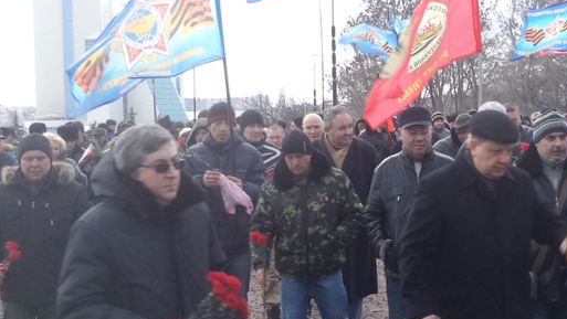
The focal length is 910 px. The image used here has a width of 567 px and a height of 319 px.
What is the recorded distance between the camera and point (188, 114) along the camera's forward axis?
7280 cm

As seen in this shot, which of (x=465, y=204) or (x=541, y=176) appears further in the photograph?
(x=541, y=176)

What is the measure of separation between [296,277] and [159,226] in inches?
128

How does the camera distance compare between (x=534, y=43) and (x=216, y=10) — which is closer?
(x=216, y=10)

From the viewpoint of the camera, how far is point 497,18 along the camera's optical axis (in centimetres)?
4104

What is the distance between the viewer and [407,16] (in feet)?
101

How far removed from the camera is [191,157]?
792cm

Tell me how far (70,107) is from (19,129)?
13703mm

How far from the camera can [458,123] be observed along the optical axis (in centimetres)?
897

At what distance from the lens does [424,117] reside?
6600 mm

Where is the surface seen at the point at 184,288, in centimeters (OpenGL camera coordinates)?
(-40, -52, -371)

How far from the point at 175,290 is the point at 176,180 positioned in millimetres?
442

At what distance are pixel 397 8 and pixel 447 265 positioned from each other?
2760 centimetres

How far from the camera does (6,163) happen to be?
10.4m

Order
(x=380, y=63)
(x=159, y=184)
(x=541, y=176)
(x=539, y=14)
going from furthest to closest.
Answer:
(x=380, y=63) > (x=539, y=14) > (x=541, y=176) > (x=159, y=184)

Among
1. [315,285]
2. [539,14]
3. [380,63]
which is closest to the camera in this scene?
[315,285]

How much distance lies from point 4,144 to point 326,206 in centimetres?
509

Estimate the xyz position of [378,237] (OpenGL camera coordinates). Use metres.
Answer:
(0.66, -0.55, -6.32)

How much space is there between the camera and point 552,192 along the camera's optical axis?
5.88 m

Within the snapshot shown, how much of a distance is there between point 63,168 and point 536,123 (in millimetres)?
3614

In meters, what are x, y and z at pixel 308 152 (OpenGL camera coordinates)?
(0.20, 0.05, -6.84)

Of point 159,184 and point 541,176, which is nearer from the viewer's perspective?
point 159,184

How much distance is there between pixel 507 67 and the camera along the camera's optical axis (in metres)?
44.6
